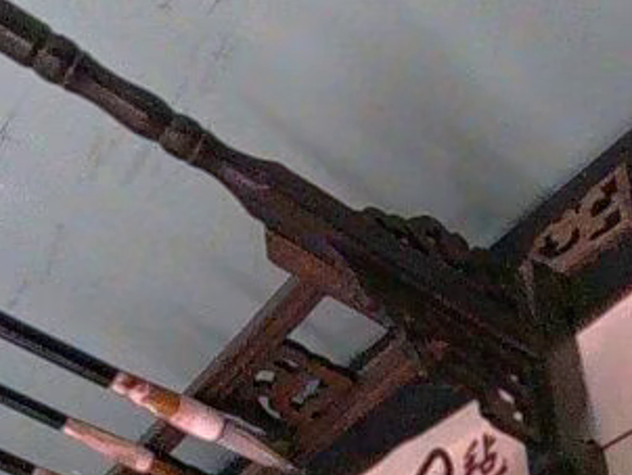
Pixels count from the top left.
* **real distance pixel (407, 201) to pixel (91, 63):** 7.6 inches.
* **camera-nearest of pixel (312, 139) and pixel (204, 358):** Pixel (312, 139).
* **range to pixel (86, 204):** 16.5 inches.
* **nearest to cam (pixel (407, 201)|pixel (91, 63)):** Pixel (91, 63).
